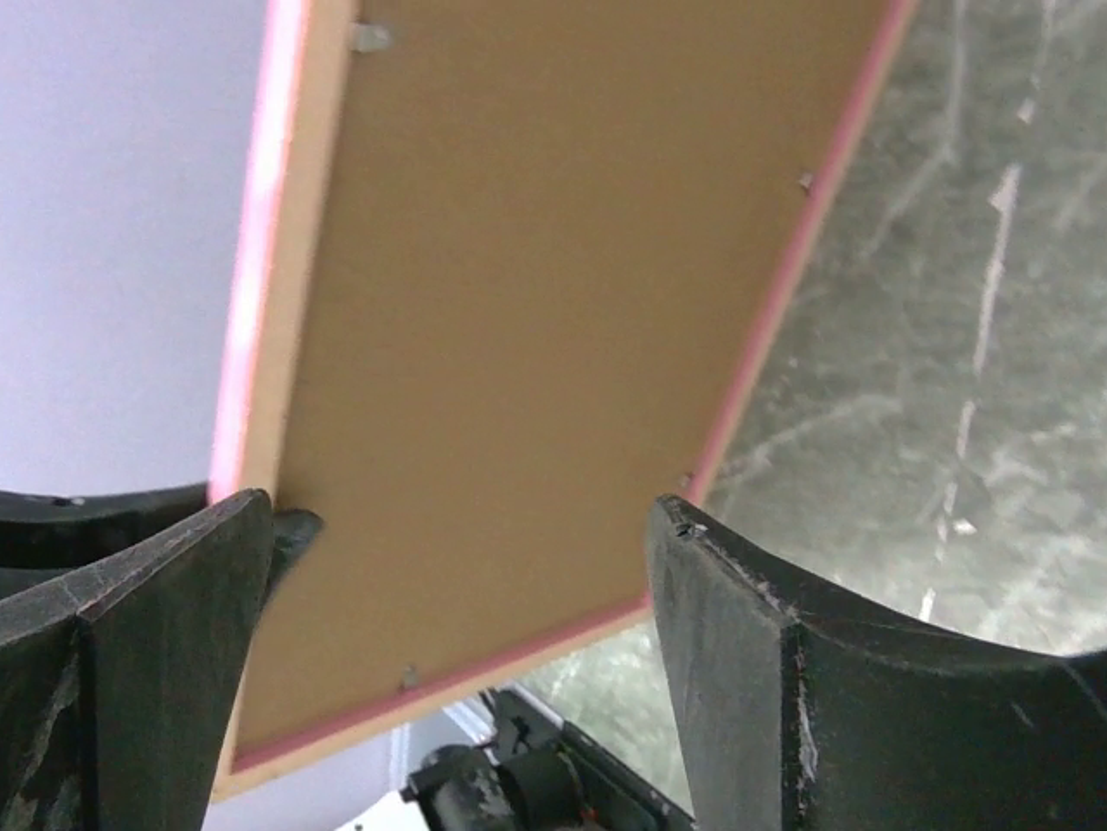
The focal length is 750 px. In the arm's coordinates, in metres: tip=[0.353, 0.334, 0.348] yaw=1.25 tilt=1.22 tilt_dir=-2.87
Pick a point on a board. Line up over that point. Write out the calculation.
Board: at (542, 182)
Spot straight below the gripper: (1106, 466)
Error right in the image ≈ -0.099 m
Error up in the image ≈ 0.110 m
Image right, in the arm's axes = (cos(yaw), sin(yaw)) = (cos(1.25), sin(1.25)) = (0.315, 0.949)
Image up, in the arm's axes = (-sin(yaw), cos(yaw)) = (-0.949, 0.315)
Move = error right × image right + error up × image up = -0.099 × (0.315, 0.949) + 0.110 × (-0.949, 0.315) = (-0.136, -0.059) m
Goal = tip + move = (0.353, 0.334) + (-0.136, -0.059) = (0.217, 0.275) m
Distance to move = √((-0.136)² + (-0.059)²) = 0.148 m
Lined up already (within 0.02 m)? 0.148 ≥ 0.02, so no
